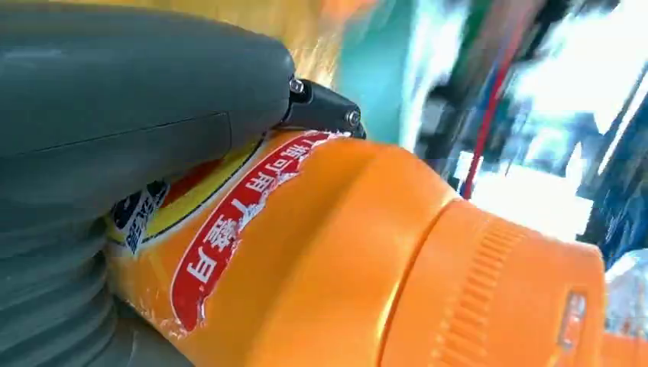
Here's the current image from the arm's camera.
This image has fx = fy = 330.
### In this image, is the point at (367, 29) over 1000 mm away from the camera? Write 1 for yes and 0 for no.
0

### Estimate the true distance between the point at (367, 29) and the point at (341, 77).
Going straight from the point at (367, 29) to the point at (341, 77) covers 111 mm.

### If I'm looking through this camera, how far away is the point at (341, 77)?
The estimated depth of the point at (341, 77) from the camera is 560 mm.

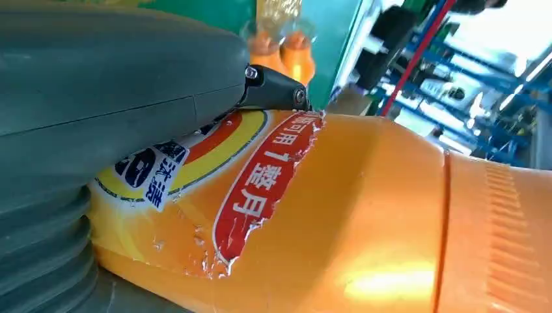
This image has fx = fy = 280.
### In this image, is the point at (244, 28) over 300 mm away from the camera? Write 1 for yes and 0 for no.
1

